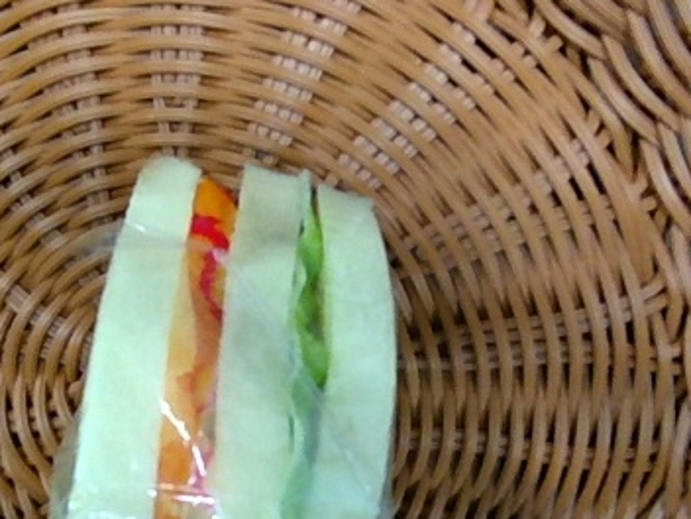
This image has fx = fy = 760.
<question>What's the depth of the sandwich at pixel [224, 478] in this frame (centimetres)?</question>
<answer>10.9 centimetres.</answer>
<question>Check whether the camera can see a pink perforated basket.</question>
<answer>No.</answer>
<question>Locate the basket and estimate the distance from the camera (centimetres).</question>
<answer>[609, 225], 16.2 centimetres</answer>
